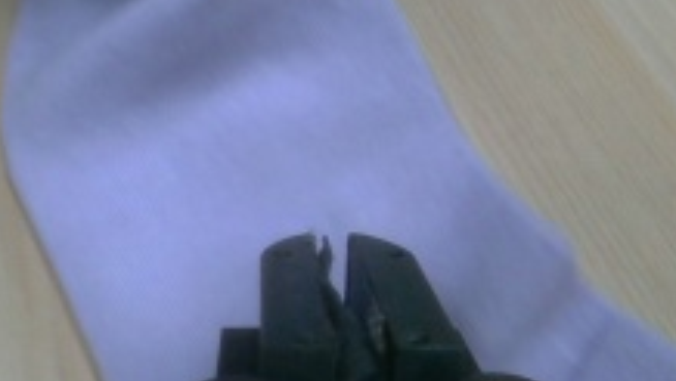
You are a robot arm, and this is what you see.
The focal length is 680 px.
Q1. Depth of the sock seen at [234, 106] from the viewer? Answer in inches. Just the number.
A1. 5.8

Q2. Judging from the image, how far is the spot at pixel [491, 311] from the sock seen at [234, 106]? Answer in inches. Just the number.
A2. 2.7

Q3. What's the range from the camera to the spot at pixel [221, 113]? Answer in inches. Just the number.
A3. 5.8

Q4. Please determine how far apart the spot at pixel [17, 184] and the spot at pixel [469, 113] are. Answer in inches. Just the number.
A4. 3.9

